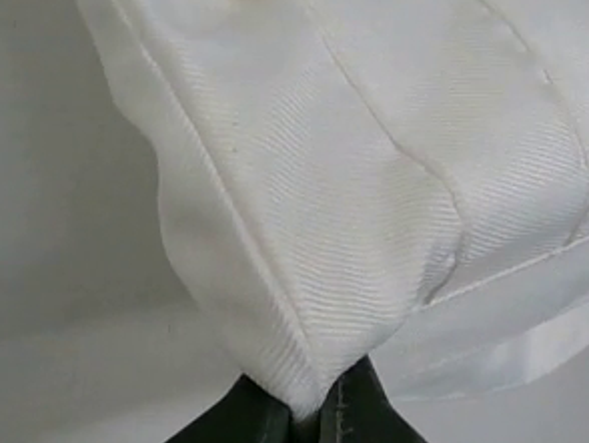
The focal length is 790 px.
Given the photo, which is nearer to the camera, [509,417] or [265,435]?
[265,435]

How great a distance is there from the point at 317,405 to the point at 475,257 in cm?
5.1

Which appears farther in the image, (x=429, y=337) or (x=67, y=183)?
(x=67, y=183)

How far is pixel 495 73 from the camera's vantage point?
0.158 metres

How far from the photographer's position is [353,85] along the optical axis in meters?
0.147

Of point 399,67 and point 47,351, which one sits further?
point 47,351

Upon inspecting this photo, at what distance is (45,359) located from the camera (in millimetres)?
265

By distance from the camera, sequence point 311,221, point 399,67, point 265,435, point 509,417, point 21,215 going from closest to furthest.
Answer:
point 265,435 → point 311,221 → point 399,67 → point 21,215 → point 509,417

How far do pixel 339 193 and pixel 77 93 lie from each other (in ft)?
0.513

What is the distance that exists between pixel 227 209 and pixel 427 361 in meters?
0.071

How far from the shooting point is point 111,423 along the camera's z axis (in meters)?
0.280

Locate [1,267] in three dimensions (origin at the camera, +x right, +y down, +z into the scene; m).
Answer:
(-0.092, 0.015, 0.254)

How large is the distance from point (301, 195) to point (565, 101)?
0.222 ft

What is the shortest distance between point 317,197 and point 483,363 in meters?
0.089

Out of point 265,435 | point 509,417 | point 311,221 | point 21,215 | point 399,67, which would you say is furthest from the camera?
point 509,417

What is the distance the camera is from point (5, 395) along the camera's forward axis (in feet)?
0.850

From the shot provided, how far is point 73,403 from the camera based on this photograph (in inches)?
10.69

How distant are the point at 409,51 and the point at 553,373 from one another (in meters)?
0.304

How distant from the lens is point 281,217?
120 millimetres

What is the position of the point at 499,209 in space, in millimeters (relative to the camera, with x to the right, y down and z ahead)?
(38, -2, 143)

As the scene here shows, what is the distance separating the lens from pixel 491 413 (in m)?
0.388

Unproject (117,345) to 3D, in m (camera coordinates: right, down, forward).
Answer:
(-0.062, 0.044, 0.278)

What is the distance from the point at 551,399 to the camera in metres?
0.414
